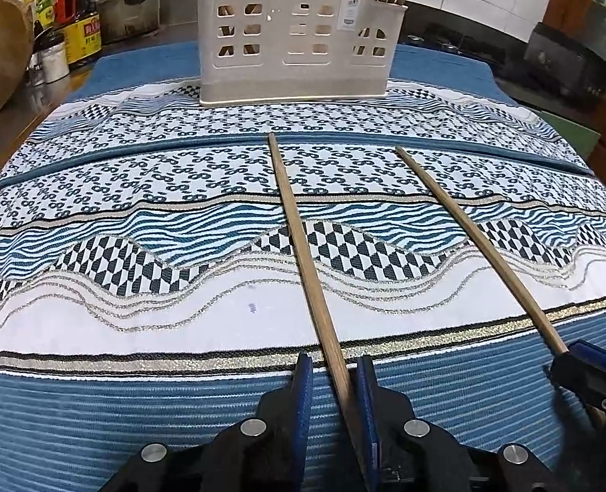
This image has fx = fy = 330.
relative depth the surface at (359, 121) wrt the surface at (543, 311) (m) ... 0.119
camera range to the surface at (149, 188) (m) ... 0.194
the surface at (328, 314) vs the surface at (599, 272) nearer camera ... surface at (328, 314)
